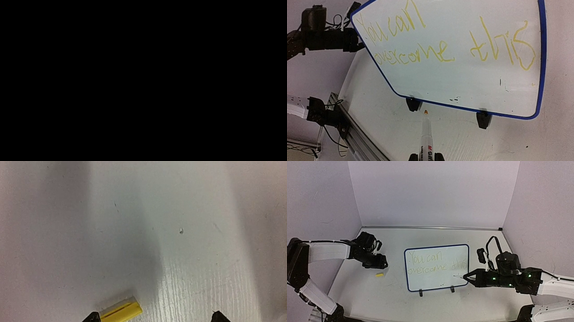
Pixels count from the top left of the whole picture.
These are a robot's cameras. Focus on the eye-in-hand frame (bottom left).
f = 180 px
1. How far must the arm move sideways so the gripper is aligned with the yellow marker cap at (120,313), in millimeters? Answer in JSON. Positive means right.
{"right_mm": -33}
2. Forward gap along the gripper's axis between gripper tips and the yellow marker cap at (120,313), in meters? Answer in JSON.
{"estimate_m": 0.032}
